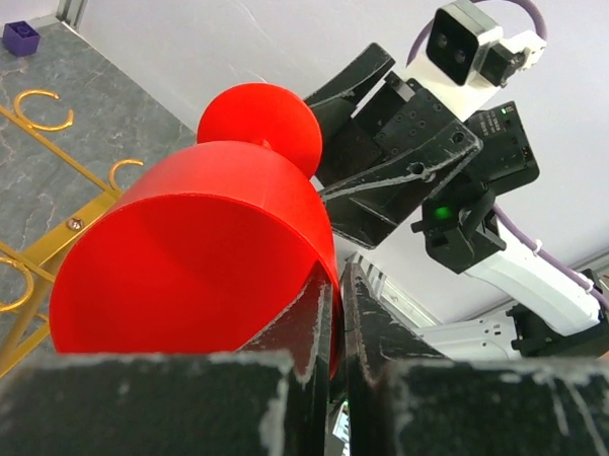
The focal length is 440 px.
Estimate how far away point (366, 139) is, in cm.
31.0
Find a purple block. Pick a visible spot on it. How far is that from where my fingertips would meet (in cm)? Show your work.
Where the fingertips would meet: pixel (342, 269), depth ≈ 14.9 cm
Purple block: pixel (20, 40), depth ≈ 66.6 cm
Ahead = object depth - fingertip depth = 66.6 - 14.9 = 51.7 cm
Right of the fingertips ≈ -50.2 cm
Down from the fingertips ≈ -28.7 cm
Distance = √(ahead² + right² + down²) = √(51.7² + (-50.2)² + (-28.7)²) = 77.6 cm
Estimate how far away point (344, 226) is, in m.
0.28
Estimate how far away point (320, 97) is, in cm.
29.2
